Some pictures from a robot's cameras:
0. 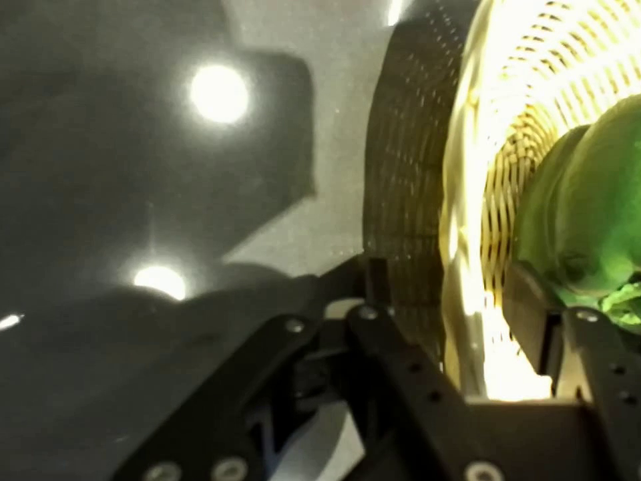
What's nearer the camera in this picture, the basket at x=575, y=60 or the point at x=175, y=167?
The point at x=175, y=167
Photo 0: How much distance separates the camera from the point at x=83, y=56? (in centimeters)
About 13.4 centimeters
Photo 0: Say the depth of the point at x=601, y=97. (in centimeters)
About 20.9 centimeters
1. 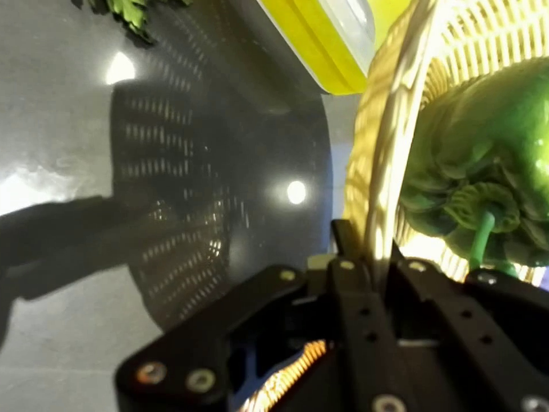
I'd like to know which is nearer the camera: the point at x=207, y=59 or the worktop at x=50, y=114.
The worktop at x=50, y=114
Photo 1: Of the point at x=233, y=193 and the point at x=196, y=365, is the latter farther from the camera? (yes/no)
No
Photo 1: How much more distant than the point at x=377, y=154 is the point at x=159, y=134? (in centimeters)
About 11.3 centimeters
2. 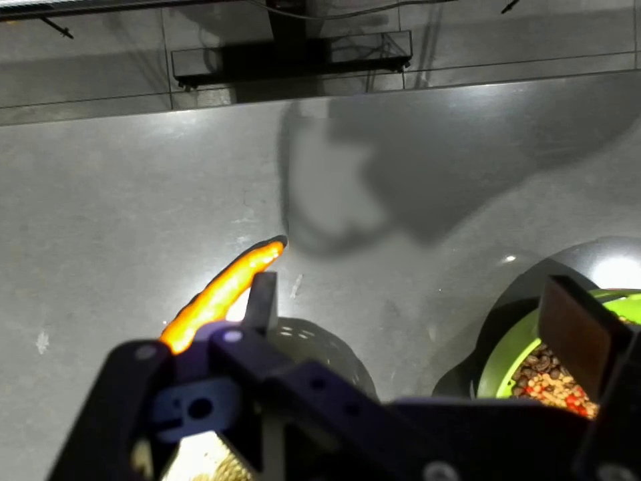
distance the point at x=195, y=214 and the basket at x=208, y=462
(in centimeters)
About 19.6 centimeters
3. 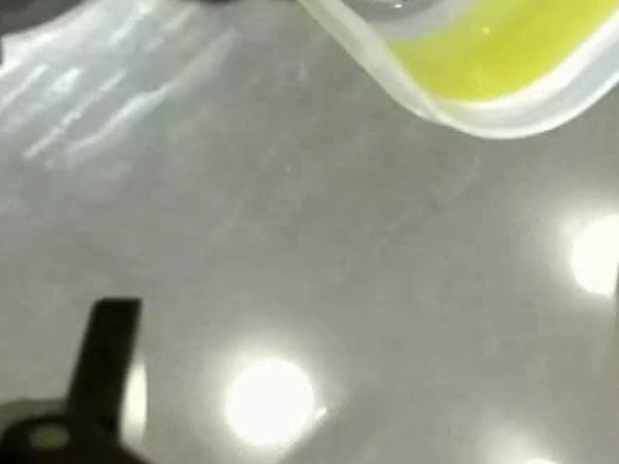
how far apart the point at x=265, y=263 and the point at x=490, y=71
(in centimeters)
About 9.3 centimeters
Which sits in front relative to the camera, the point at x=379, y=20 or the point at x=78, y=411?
The point at x=78, y=411
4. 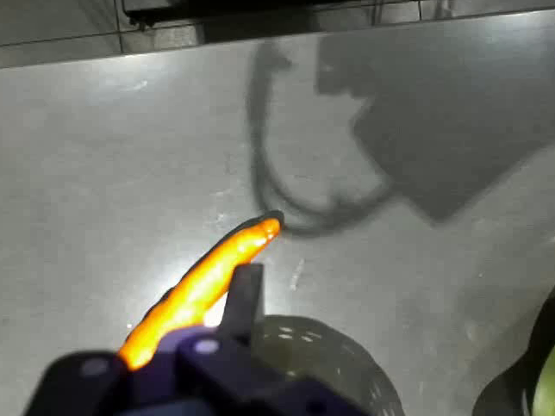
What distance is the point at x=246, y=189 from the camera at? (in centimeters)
About 39.0 centimeters
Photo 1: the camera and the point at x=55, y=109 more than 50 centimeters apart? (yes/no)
No
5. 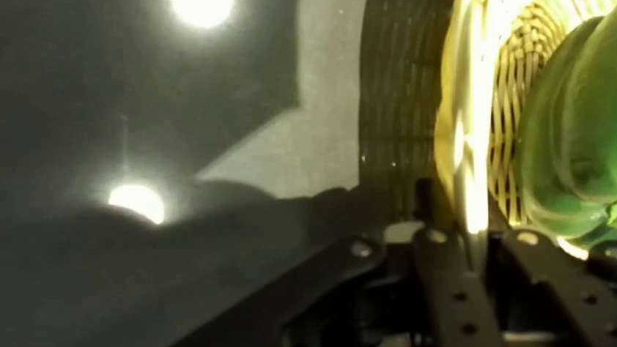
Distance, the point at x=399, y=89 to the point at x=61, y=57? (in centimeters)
About 10.6 centimeters
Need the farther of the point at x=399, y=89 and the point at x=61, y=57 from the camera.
The point at x=399, y=89
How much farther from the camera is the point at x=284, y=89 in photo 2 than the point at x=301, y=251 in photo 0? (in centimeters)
100.5 centimeters
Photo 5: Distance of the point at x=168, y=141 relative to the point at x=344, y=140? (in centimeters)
About 5.7 centimeters
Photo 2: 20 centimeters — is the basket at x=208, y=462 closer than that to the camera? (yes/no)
No
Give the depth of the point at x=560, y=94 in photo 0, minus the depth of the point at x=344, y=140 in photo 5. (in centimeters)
3.3 centimeters
